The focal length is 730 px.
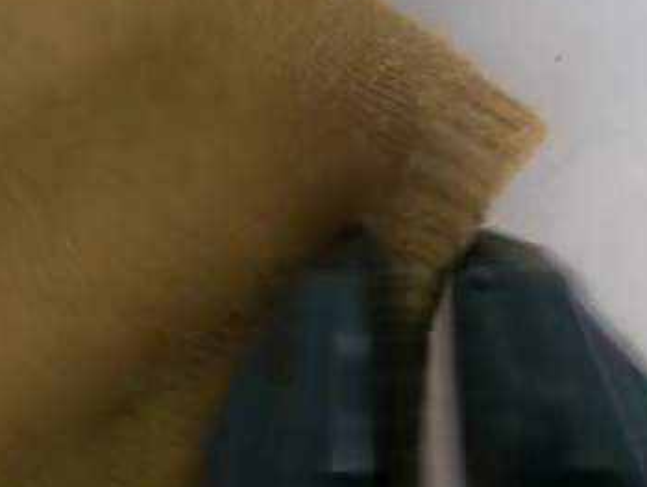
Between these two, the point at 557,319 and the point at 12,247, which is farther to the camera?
the point at 12,247

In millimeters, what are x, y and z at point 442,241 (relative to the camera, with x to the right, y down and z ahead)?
(14, 0, 88)

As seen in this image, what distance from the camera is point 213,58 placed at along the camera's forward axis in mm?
104

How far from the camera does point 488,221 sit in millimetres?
91

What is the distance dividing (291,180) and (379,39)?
2.4 cm

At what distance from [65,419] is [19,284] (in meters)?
0.02

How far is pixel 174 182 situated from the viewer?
9.9 cm

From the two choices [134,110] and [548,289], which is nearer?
[548,289]

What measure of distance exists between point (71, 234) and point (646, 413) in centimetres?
7.1

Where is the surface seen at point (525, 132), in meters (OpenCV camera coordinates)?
(0.028, -0.015, 0.100)

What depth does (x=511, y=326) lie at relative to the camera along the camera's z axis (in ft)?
0.23

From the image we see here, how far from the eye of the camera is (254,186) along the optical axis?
0.10 m

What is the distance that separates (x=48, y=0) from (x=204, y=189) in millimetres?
39

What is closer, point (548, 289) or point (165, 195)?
point (548, 289)

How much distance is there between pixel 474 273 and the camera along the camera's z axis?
0.252ft

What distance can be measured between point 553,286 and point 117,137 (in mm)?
61

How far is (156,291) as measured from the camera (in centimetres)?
9.4

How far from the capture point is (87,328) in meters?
0.09

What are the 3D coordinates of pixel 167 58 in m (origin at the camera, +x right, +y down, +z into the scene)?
(-0.023, -0.027, 0.104)

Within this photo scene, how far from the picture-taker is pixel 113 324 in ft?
0.30

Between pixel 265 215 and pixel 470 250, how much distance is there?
3.0 cm
